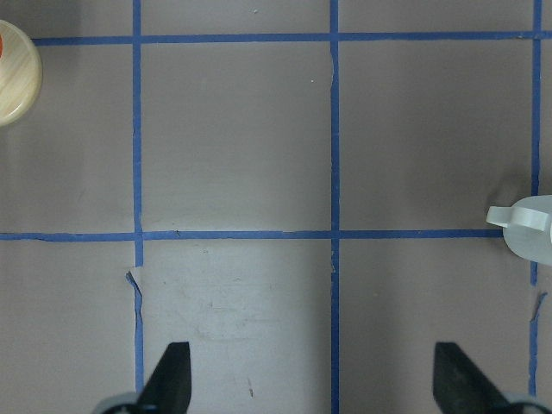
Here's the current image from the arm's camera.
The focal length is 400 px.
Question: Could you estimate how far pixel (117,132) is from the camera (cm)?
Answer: 48.9

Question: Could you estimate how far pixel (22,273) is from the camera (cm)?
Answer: 49.5

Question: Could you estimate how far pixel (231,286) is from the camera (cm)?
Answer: 49.1

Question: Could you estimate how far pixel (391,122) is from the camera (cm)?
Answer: 48.3

